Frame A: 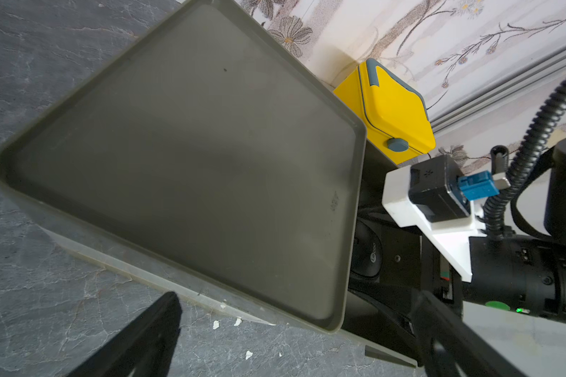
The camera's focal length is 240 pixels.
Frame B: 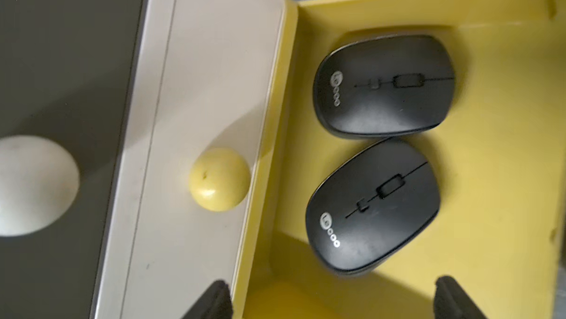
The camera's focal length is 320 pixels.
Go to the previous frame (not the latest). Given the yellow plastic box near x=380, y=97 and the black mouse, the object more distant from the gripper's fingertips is the yellow plastic box.
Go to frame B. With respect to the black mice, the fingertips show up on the left side of the frame.
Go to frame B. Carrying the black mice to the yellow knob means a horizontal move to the left in the frame.
